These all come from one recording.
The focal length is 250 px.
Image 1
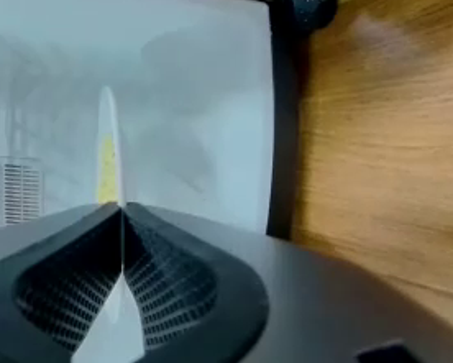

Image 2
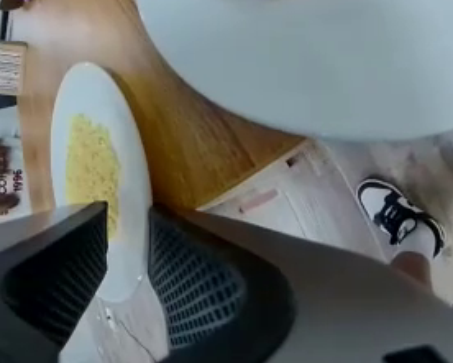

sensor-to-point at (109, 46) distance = 5.1 in
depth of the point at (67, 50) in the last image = 6.8 in
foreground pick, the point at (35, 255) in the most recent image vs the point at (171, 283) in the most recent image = the point at (35, 255) in the most recent image
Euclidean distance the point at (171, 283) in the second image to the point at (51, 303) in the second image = 1.9 in
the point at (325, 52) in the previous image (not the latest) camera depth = 6.4 in
